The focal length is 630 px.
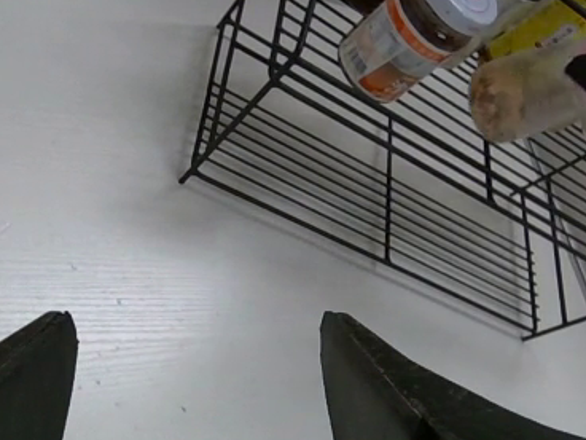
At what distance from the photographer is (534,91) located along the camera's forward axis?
0.45 m

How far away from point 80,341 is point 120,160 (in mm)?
154

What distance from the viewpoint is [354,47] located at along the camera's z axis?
45.4 centimetres

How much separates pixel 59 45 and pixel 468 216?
0.48 m

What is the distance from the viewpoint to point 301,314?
1.752 ft

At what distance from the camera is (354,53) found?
0.46 meters

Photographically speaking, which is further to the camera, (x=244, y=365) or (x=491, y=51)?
(x=491, y=51)

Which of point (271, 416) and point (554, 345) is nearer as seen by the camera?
point (271, 416)

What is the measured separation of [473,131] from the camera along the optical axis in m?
0.82

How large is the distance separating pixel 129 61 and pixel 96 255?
0.19 metres

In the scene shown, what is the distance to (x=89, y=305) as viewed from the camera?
1.393 feet

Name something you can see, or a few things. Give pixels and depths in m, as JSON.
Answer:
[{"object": "rack", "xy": [392, 200], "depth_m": 0.669}]

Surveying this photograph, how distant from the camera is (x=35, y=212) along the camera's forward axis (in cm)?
43.0

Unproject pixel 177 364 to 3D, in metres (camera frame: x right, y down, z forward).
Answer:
(-0.085, 0.106, 0.446)

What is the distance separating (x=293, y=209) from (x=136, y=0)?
9.58 inches

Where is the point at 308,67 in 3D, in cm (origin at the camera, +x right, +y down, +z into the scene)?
(0.9, -10.4, 43.7)

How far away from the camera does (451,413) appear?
8.5 centimetres
